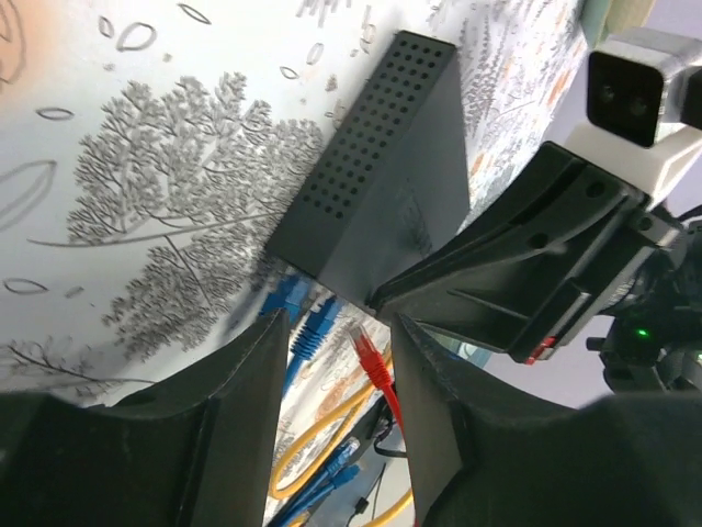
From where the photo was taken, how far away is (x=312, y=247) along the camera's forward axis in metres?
0.15

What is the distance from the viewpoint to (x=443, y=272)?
0.20m

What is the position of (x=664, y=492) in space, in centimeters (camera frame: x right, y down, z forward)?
(2.2, 1.5, 2.9)

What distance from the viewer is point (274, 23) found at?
11.3 cm

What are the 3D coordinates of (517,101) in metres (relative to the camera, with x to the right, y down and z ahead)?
(0.153, -0.145, 0.374)

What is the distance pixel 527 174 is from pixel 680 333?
153mm

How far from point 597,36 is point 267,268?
43.9 centimetres

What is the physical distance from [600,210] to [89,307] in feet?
0.65

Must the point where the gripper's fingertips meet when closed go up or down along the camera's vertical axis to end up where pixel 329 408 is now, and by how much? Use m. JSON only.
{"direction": "down", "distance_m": 0.093}

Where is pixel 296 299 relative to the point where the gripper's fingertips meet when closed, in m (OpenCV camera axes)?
(-0.016, -0.006, 0.013)

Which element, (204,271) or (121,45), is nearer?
(121,45)

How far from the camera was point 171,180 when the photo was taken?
0.11m

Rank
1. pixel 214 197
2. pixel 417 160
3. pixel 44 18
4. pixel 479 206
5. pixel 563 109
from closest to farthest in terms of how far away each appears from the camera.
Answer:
pixel 44 18
pixel 214 197
pixel 417 160
pixel 479 206
pixel 563 109

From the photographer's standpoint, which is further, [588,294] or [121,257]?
[588,294]

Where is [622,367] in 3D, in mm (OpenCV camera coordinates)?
(184, 65, 279)

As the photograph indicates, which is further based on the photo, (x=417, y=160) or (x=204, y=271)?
(x=417, y=160)

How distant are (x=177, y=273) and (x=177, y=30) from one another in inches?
2.55

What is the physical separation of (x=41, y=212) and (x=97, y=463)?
0.07 meters

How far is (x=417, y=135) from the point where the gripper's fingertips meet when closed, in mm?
75

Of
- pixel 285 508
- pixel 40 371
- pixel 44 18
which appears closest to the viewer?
pixel 44 18

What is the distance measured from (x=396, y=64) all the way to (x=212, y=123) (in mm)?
81

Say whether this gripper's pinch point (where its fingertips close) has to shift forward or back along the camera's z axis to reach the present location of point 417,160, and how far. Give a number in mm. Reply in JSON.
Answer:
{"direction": "forward", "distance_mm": 23}

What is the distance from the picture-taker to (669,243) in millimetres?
186

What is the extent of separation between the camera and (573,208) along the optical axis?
0.19 metres

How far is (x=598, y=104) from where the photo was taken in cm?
21.3

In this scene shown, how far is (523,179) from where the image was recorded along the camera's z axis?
21.6 cm

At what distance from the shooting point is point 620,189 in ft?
0.60
